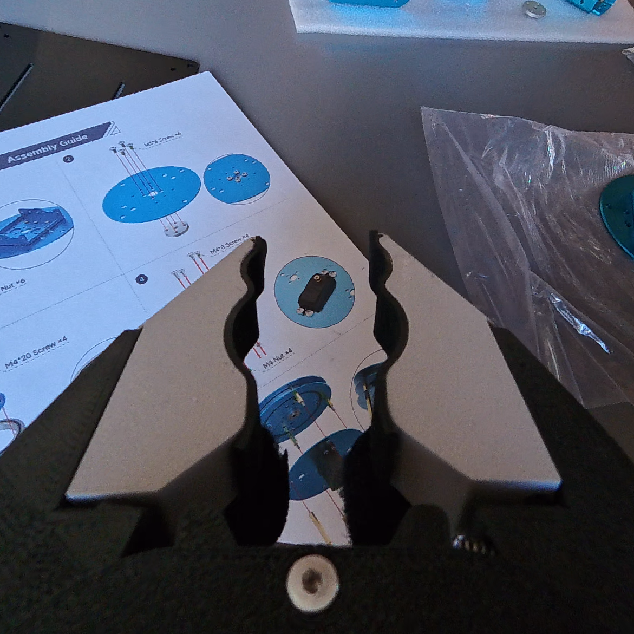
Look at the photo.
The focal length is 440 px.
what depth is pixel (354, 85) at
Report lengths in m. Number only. 0.283
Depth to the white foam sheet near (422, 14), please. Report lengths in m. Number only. 0.322
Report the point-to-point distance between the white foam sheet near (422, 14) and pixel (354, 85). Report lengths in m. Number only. 0.106
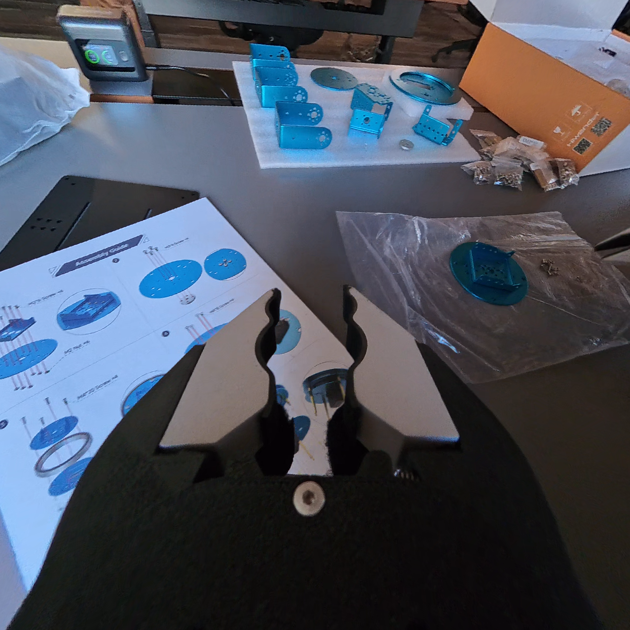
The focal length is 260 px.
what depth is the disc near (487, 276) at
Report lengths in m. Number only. 0.266
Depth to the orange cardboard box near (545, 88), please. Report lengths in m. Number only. 0.387
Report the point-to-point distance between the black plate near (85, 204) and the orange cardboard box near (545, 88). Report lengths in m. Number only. 0.614
